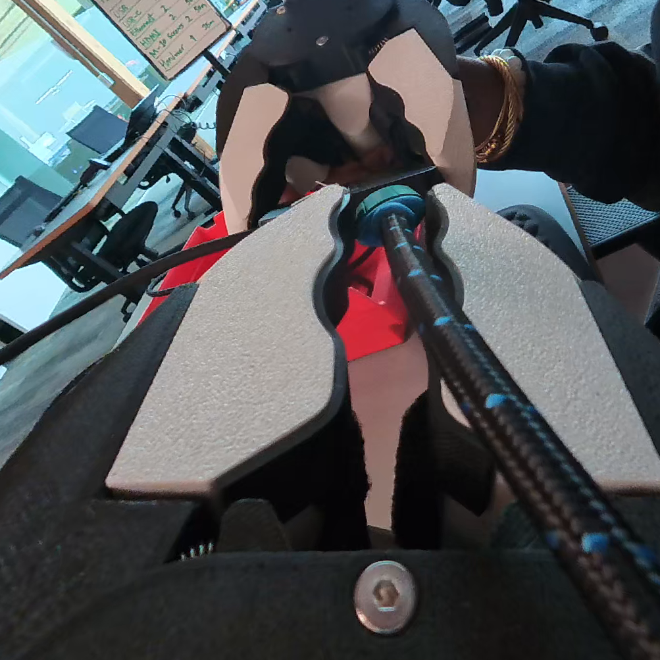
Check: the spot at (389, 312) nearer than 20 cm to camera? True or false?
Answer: False.
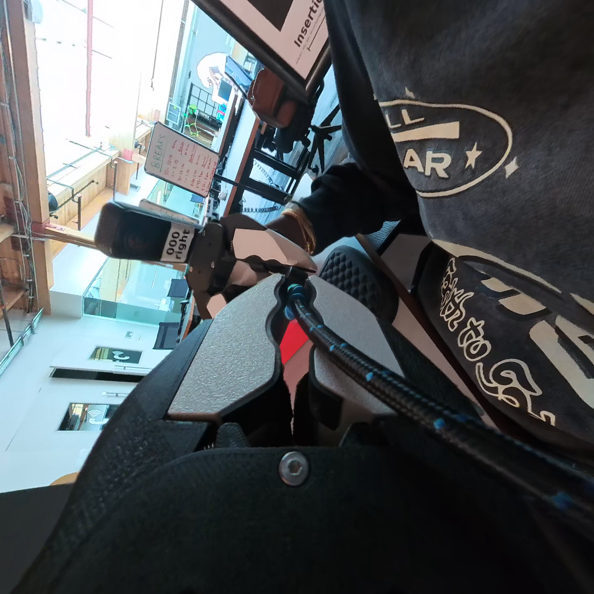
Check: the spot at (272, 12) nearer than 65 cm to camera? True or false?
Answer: True.
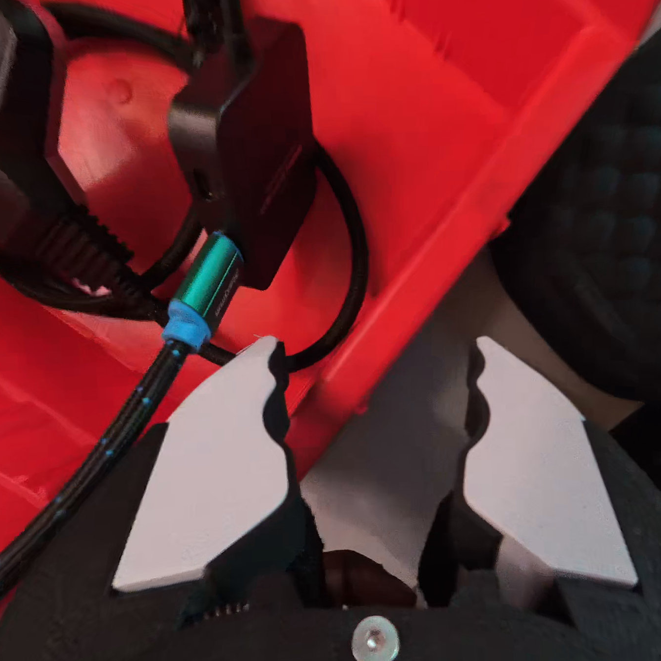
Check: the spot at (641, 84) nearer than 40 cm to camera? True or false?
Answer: True.
